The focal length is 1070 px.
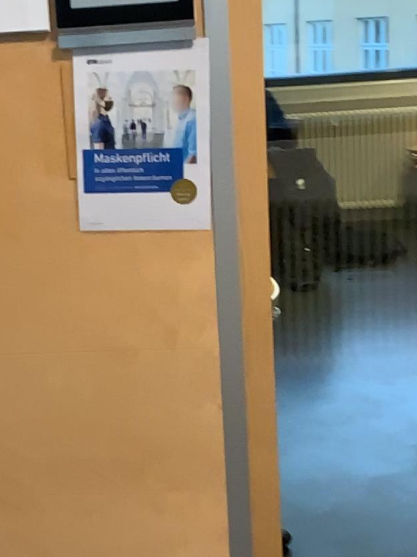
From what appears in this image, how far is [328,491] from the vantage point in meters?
3.63

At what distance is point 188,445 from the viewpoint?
70.2 inches

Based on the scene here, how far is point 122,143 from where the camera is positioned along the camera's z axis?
165 centimetres

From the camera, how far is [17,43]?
1.62 metres

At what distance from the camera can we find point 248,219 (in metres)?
1.70

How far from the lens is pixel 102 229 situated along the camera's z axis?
1.69 m

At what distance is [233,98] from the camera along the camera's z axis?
5.38 ft

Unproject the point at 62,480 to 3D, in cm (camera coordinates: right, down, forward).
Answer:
(-25, 34, 180)

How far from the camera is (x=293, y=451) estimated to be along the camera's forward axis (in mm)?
3978

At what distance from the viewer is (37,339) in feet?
5.72
